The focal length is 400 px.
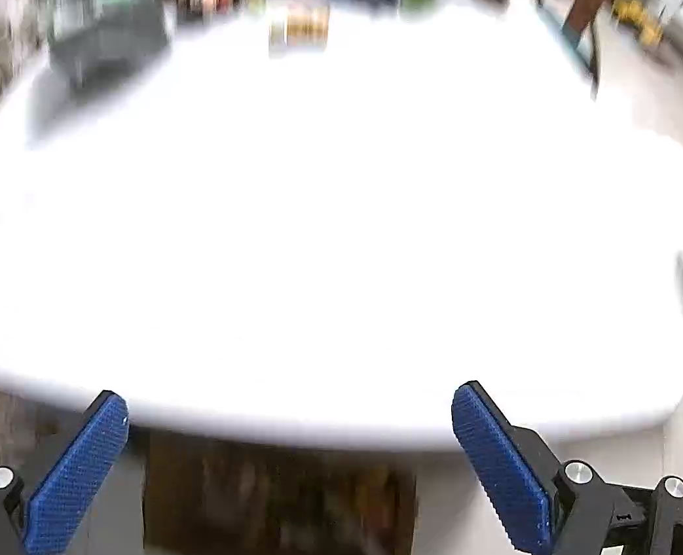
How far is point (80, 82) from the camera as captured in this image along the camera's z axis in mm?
332

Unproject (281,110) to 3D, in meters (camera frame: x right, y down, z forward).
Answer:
(-0.049, -0.146, 0.329)

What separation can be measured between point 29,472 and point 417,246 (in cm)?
24.3

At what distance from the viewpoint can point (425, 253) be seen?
10.28 inches

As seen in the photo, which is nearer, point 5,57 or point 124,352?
point 124,352

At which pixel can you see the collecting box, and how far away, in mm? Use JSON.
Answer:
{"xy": [280, 512], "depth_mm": 656}

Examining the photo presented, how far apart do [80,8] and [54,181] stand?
22.6 cm

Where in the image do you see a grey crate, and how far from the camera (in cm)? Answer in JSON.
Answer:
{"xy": [105, 32], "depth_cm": 31.3}

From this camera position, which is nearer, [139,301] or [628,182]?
[139,301]

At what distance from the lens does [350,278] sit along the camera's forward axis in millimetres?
254

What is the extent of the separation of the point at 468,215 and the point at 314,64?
223 mm

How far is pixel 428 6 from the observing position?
42.3 centimetres

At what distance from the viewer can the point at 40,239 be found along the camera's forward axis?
0.275m

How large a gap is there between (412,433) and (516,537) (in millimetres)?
141

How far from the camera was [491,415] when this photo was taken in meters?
0.095

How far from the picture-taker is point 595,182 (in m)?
0.292

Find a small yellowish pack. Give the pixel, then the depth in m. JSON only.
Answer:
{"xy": [298, 27], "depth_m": 0.379}

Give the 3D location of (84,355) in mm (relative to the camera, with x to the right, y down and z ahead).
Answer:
(-174, 54, 230)

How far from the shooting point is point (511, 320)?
23.9cm
